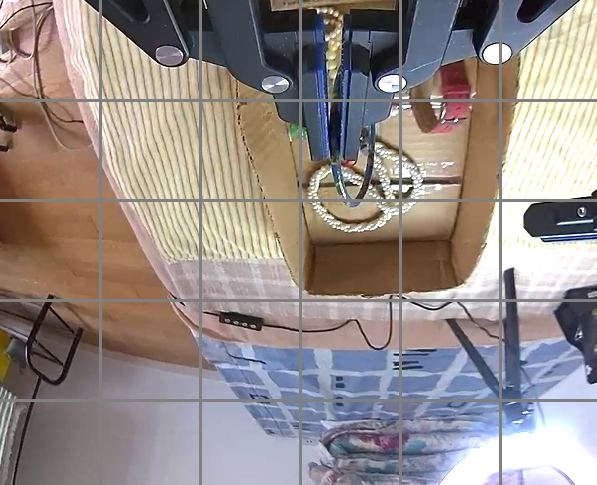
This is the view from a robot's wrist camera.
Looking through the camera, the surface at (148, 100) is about 26.6 cm away.
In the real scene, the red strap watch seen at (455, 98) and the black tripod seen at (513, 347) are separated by 34.1 cm, point to point.
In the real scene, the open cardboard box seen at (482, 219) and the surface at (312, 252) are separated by 17.7 cm, point to point.
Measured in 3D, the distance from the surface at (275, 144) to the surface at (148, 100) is 12.8 cm.
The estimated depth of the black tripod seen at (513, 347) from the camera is 35.9 cm.
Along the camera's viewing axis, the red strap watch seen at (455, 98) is 17.6 cm out.
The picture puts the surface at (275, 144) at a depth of 26.1 cm.
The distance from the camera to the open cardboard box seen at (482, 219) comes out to 25.6 cm.
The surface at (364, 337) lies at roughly 53.3 cm from the camera.
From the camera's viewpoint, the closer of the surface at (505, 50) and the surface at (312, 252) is the surface at (505, 50).
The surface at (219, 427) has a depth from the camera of 146.5 cm.
